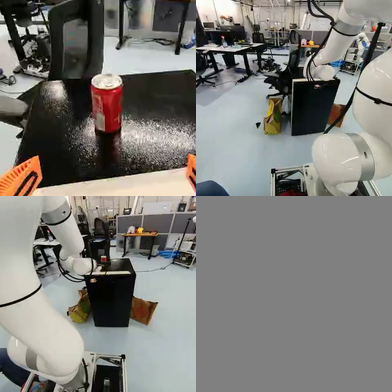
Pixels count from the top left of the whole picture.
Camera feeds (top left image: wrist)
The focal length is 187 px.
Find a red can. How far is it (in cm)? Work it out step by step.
Pixel: (107, 108)
Edges: (106, 74), (106, 133)
Size in pixels = 133 - 74 = 59 px
Real size ≈ 11.2 cm
Depth = focal length × real size / size in pixels = 187 × 11.2 / 59 = 35.5 cm
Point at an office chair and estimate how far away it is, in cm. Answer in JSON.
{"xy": [76, 37], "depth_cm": 64.4}
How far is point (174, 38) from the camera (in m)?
3.034
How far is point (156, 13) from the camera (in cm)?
287.4
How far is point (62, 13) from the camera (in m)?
0.564
